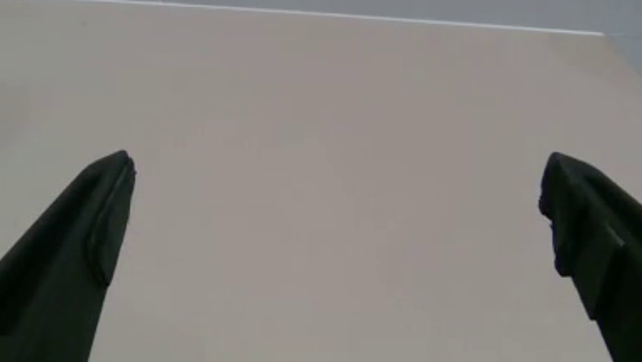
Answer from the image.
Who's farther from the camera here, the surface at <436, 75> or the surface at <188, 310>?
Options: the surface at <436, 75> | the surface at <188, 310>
the surface at <436, 75>
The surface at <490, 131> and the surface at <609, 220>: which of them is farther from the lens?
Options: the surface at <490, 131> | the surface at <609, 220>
the surface at <490, 131>
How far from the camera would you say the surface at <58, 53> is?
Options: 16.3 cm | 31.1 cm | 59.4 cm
59.4 cm
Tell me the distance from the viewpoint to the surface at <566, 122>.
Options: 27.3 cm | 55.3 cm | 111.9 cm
55.3 cm
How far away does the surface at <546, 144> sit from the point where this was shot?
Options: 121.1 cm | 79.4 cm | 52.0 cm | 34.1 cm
52.0 cm
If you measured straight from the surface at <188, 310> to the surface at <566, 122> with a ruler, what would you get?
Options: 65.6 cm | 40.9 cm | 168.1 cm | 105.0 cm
40.9 cm
